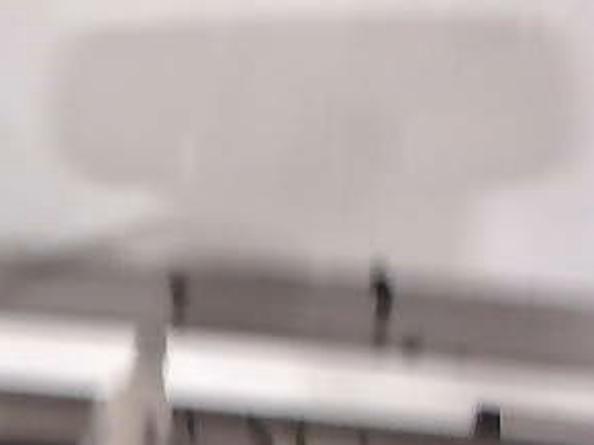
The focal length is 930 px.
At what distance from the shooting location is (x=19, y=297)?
0.172 metres

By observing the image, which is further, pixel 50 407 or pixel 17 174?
pixel 50 407

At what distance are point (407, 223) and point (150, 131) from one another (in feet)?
0.151

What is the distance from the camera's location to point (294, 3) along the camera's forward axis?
13.5 centimetres

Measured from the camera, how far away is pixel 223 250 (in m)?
0.166

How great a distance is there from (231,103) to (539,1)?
0.048 m

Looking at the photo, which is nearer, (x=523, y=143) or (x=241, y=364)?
(x=523, y=143)

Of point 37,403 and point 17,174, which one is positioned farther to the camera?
point 37,403

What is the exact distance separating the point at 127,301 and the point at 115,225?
15 mm

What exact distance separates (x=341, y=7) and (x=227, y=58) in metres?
0.019

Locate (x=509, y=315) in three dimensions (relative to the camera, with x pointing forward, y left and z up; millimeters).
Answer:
(167, -37, -16)

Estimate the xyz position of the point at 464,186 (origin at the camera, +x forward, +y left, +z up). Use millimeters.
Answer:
(154, -27, 6)

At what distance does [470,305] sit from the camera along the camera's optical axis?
167 millimetres

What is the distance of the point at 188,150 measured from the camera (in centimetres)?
15.3

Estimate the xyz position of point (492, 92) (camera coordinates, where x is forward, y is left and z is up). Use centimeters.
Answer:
(14.2, -3.0, 2.0)

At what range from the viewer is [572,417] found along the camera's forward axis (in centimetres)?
17.5

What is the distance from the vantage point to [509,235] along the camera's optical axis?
0.159 metres

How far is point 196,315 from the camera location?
17.1 centimetres

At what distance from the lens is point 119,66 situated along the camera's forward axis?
14.4 centimetres

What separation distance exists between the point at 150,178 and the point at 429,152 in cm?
4.7

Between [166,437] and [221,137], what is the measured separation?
0.203 feet
